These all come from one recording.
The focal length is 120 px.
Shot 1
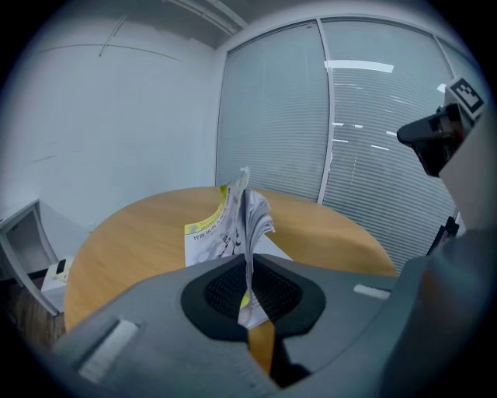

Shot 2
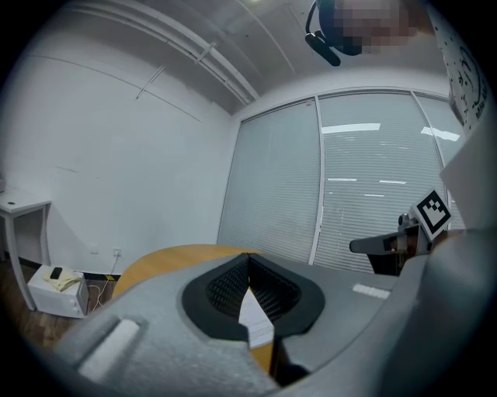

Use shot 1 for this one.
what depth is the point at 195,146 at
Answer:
1.173 metres
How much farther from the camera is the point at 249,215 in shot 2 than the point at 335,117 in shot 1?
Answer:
0.638 metres
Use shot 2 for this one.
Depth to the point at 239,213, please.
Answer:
1.266 metres
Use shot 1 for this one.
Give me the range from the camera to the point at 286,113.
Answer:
0.729 metres
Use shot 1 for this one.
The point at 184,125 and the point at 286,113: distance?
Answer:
1.019 metres
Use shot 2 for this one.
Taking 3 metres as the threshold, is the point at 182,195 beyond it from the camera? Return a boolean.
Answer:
False
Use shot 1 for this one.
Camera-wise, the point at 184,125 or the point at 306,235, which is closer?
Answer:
The point at 306,235
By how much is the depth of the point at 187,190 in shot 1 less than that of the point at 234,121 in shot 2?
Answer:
1.009 metres
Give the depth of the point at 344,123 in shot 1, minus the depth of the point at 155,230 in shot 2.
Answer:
-0.538 metres
